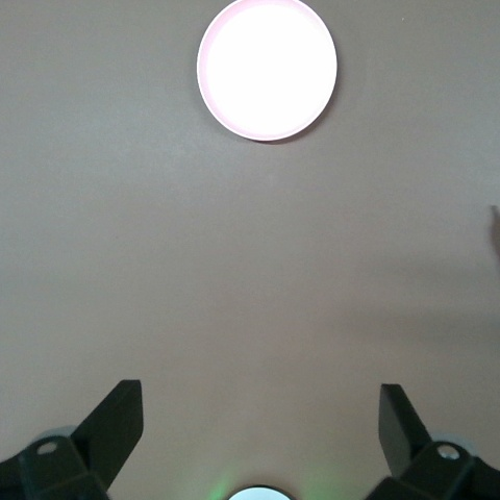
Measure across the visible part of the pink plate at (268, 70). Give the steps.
Physical size ≈ 19.8 cm
Opposite edges: (197, 70), (336, 70)
Size in the image = 336 − 197 = 139 px
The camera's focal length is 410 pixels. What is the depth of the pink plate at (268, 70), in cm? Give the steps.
Depth = focal length × physical size / size in the image = 410 × 19.8 / 139 = 58.4 cm
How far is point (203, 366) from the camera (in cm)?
66.6
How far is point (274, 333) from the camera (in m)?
0.649
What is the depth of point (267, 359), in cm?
65.7
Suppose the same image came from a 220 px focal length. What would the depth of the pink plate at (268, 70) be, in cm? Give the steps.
Depth = focal length × physical size / size in the image = 220 × 19.8 / 139 = 31.3 cm
